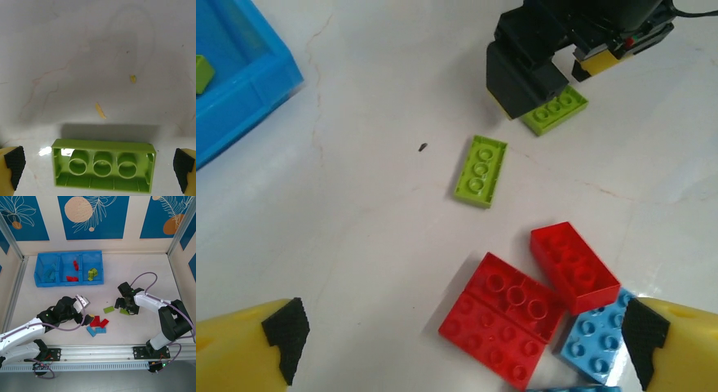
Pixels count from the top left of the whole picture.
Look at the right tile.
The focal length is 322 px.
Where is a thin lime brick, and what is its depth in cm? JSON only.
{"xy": [481, 170], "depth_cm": 27.7}
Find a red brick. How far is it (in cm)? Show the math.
Location: (574, 265)
Edge pixels: (546, 227), (600, 307)
Span in the image = √((600 − 546)² + (307 − 227)²) = 97 px
Physical span ≈ 6.5 cm
Depth = focal length × physical span ÷ span in the image = 322 × 6.5 ÷ 97 = 21.6 cm
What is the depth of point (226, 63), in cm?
33.0
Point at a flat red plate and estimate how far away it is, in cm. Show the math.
Location: (511, 319)
Edge pixels: (451, 311), (535, 368)
Span in the image = √((535 − 451)² + (368 − 311)²) = 102 px
Physical span ≈ 6.2 cm
Depth = focal length × physical span ÷ span in the image = 322 × 6.2 ÷ 102 = 19.6 cm
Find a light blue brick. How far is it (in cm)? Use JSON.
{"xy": [597, 343], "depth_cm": 20.5}
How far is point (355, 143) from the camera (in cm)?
29.4
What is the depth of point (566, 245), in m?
0.230
